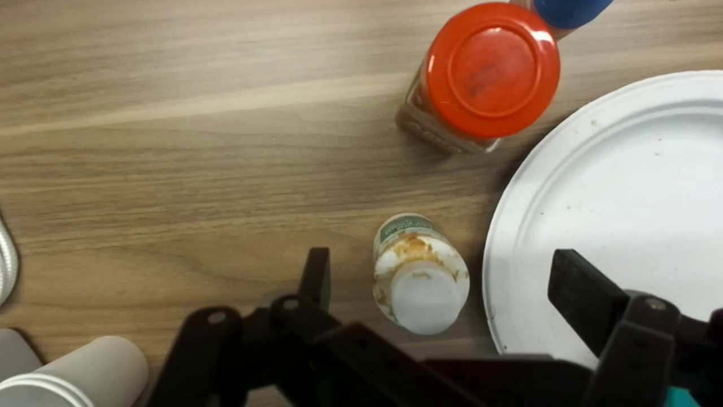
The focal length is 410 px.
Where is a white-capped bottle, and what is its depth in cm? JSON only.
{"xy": [420, 267], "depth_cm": 15.7}
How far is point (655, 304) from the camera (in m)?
0.114
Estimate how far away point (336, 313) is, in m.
0.257
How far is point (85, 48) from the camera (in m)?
0.241
